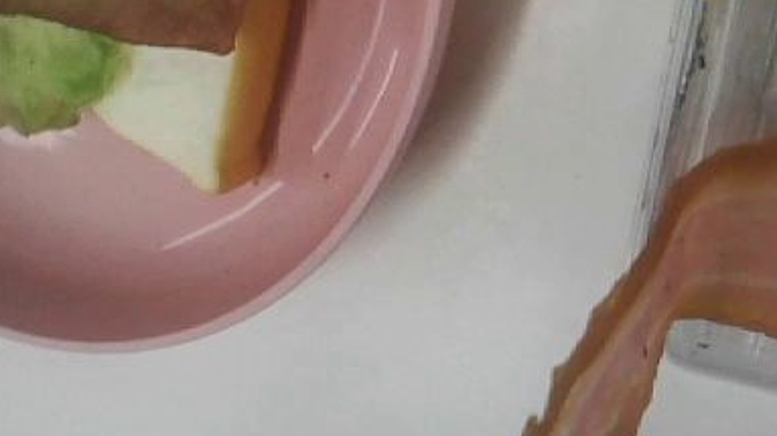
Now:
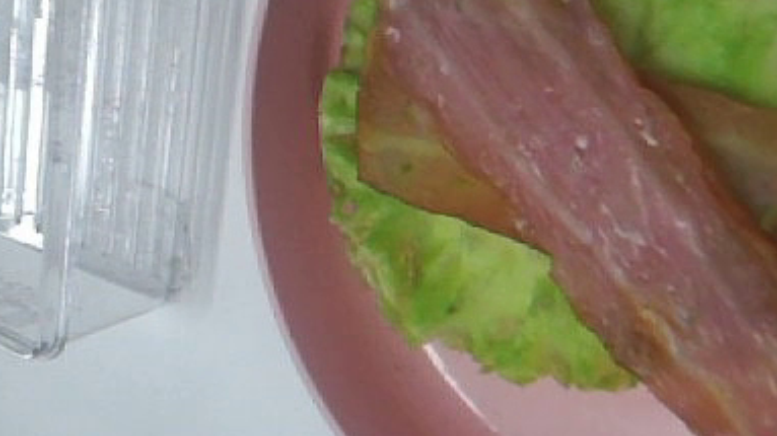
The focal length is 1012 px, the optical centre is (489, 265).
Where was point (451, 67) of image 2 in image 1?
out of view
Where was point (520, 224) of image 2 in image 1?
out of view
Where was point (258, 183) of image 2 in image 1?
out of view
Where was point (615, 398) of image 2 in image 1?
[92, 143]
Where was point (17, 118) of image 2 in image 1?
out of view
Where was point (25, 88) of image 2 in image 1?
out of view
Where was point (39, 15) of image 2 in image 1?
out of view
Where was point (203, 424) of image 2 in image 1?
out of view
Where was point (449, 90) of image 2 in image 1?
out of view
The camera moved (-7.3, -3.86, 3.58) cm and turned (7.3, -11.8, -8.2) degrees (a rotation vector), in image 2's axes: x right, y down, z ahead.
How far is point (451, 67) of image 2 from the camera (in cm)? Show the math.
Same point in image 1: out of view, so can't triangulate
Estimated depth ≈ 22.1 cm
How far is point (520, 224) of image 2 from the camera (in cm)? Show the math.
Same point in image 1: out of view, so can't triangulate
Estimated depth ≈ 22.3 cm
